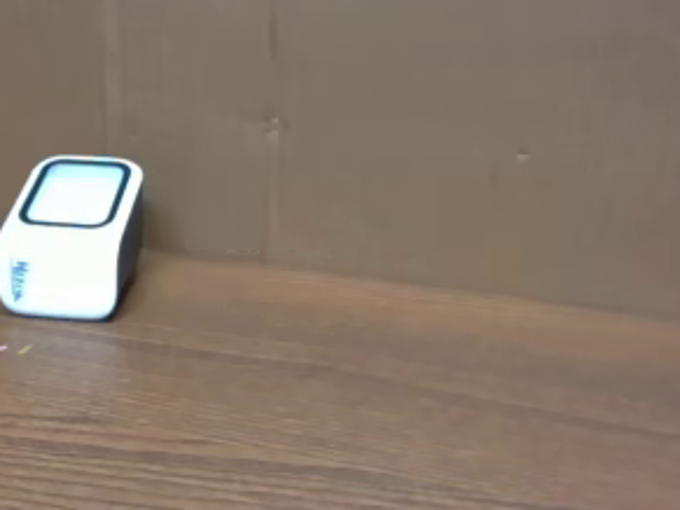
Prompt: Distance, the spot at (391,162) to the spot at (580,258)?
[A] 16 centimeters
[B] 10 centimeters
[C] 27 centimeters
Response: A

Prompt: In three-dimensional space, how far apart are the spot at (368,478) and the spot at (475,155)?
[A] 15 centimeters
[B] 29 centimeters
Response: B

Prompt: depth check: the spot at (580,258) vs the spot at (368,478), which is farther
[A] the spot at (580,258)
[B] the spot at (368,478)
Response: A

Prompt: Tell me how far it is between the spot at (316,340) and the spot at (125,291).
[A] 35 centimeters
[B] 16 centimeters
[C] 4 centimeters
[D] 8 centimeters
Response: B

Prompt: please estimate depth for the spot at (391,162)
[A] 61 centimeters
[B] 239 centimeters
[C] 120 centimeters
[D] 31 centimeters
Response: A

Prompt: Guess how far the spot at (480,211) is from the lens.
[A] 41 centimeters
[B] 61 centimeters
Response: B

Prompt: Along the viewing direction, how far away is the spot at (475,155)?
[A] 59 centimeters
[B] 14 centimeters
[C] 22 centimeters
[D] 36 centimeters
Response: A

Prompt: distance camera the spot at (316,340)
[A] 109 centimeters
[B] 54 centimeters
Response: B

